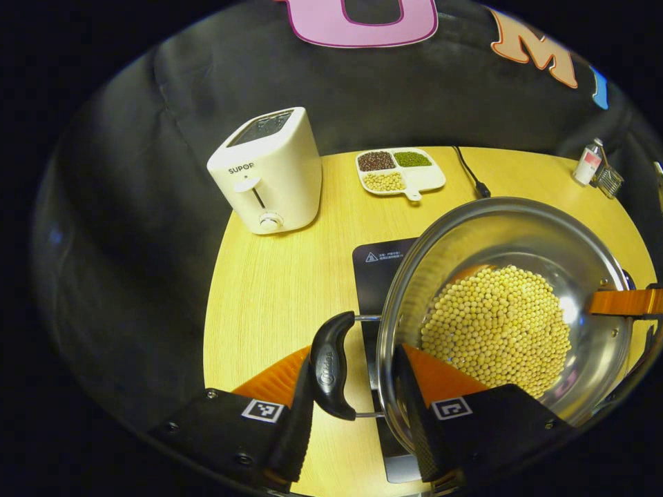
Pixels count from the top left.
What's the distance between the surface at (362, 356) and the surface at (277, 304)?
12.2 centimeters.
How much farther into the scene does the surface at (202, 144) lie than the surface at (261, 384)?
26.5 centimeters.
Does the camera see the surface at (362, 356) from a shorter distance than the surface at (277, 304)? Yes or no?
Yes.
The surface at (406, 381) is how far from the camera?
8.3 centimeters.
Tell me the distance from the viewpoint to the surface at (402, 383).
8.6 centimeters.
